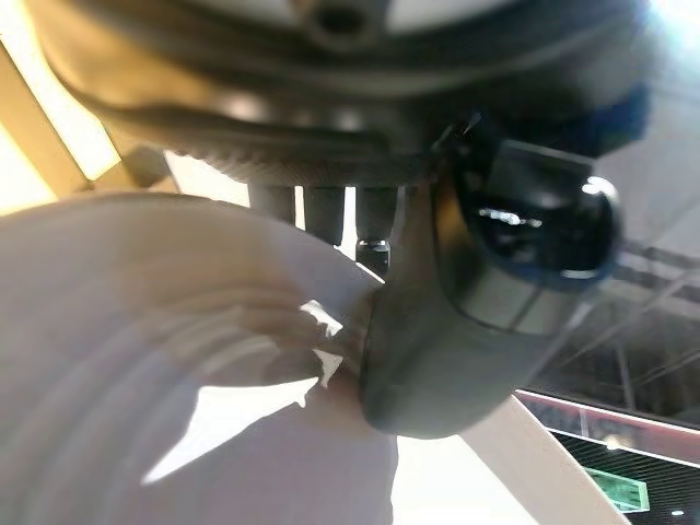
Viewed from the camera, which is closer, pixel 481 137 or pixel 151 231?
pixel 481 137

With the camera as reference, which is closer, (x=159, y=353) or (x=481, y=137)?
(x=481, y=137)

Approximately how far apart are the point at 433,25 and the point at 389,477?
99mm

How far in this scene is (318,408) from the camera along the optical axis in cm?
9.6

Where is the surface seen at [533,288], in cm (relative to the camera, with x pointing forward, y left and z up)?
(4.8, -2.4, -0.2)

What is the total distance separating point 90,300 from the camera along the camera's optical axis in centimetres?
8.4

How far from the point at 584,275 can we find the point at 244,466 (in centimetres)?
8.8

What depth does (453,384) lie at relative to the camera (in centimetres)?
6.6

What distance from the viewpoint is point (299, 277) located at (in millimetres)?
91

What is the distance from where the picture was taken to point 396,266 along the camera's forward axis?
6.1 cm

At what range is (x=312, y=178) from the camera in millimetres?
78

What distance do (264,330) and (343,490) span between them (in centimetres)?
4.8

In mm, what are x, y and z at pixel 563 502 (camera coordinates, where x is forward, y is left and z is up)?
(95, -56, -64)

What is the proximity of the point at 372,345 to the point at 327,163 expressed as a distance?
4.1cm

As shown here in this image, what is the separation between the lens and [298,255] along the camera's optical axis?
0.091m

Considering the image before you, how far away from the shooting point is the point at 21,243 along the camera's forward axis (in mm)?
75

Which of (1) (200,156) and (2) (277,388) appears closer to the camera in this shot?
(1) (200,156)

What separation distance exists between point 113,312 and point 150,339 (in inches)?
0.45

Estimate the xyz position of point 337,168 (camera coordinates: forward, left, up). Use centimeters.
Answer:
(7.3, 0.6, 2.4)

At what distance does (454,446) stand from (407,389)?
40mm

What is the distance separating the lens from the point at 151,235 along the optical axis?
86 mm
